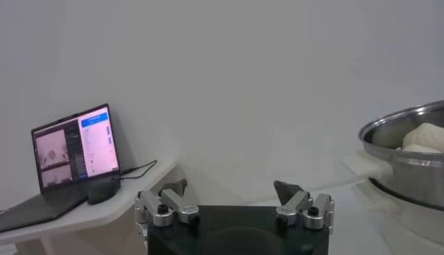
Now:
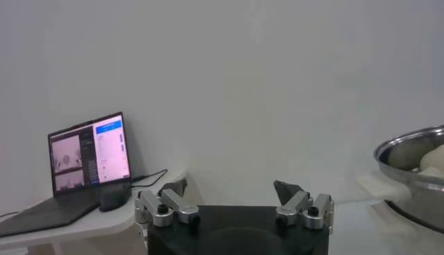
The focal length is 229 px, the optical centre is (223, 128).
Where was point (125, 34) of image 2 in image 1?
[107, 23]
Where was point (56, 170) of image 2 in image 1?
[42, 166]
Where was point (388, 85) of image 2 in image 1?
[372, 68]
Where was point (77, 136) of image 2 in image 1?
[62, 131]
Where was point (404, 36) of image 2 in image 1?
[387, 18]
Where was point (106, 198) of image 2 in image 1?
[94, 191]
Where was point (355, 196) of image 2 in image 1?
[343, 178]
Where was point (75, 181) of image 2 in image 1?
[62, 177]
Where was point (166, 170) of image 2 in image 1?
[156, 160]
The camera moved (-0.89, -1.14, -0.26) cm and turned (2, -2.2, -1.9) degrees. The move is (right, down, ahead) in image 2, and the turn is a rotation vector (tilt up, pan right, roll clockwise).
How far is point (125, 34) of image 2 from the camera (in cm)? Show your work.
Same point in image 1: (107, 23)
Lens distortion: small
Corrected for the turn = (107, 23) rotated by (-2, 2.2, 1.9) degrees = (123, 31)
Shift in y = 31 - 34 = -3 px, too small to triangulate
Depth ≈ 77.0 cm
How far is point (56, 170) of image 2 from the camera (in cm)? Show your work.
Same point in image 1: (42, 166)
Lens distortion: small
Corrected for the turn = (42, 166) rotated by (-2, 2.2, 1.9) degrees = (54, 167)
Shift in y = 167 - 170 = -3 px, too small to triangulate
Depth ≈ 85.7 cm
